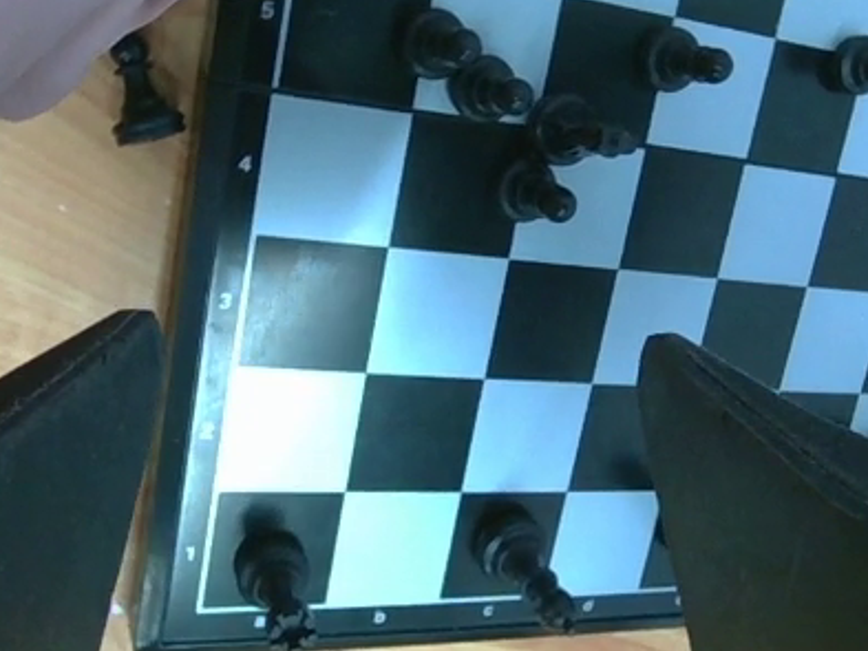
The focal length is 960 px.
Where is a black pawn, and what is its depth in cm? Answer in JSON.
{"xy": [268, 561], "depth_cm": 22.8}
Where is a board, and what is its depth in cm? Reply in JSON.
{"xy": [827, 230], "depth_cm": 26.7}
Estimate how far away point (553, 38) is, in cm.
22.5
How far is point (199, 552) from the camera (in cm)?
22.9
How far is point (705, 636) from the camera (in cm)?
11.5
